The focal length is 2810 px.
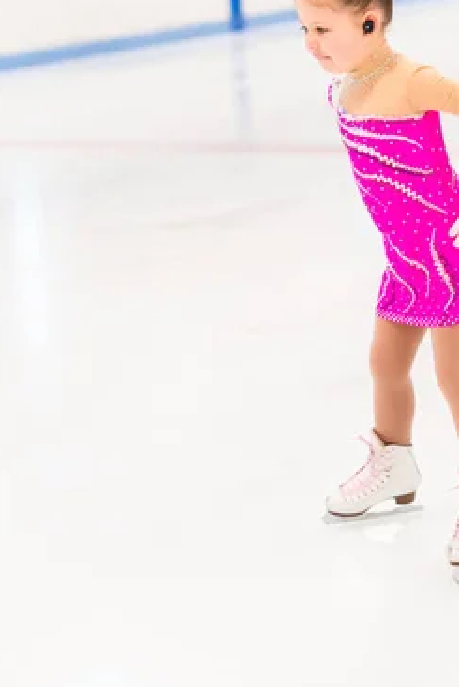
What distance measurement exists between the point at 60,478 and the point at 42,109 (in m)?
8.53

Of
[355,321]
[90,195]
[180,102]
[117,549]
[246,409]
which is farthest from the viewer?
[180,102]

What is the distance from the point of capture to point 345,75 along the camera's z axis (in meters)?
3.49

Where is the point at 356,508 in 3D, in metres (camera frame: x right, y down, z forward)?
(0.18, 0.23, 3.90)

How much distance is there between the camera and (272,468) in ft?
14.1

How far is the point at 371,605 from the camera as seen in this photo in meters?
3.38

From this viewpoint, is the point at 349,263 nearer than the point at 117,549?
No

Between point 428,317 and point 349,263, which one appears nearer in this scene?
point 428,317

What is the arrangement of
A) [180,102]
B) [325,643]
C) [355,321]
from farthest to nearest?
1. [180,102]
2. [355,321]
3. [325,643]

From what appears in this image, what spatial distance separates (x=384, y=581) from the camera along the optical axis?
139 inches

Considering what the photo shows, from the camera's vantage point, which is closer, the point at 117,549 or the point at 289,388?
the point at 117,549

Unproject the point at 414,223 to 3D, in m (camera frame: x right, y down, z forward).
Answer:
(0.23, -0.15, 3.45)

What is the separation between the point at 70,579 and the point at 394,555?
1.40 feet

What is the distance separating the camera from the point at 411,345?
12.2 ft

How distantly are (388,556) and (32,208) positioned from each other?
4.86 meters

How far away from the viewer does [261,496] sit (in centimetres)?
410

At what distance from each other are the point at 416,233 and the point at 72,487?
0.97 meters

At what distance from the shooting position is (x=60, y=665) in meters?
3.17

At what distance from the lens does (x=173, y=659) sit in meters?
3.18

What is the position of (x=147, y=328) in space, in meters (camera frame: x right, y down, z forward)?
(-0.17, -0.03, 5.88)

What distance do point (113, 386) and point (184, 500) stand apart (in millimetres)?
1078

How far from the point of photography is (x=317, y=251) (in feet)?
23.4

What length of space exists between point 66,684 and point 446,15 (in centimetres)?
1755
